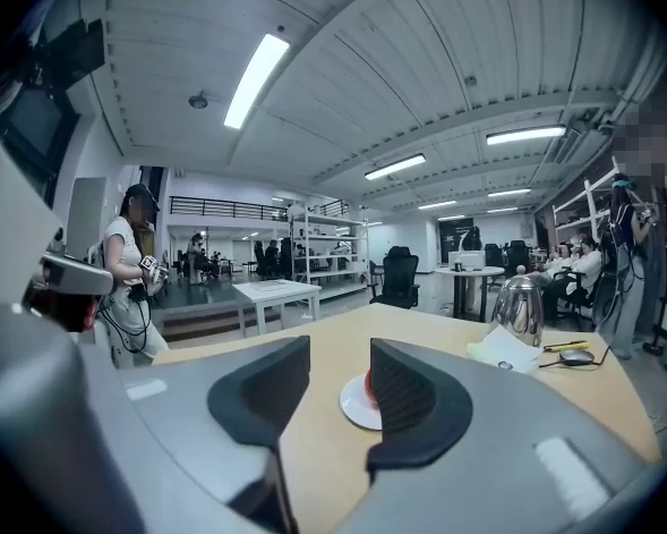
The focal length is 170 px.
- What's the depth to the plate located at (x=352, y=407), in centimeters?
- Close to 26.9cm.
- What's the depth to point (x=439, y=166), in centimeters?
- Close to 292.7cm.
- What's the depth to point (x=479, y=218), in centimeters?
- Close to 390.9cm.
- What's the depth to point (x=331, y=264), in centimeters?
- Close to 452.4cm.
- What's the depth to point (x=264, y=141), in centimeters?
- Close to 217.5cm.
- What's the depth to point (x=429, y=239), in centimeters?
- Close to 466.5cm.
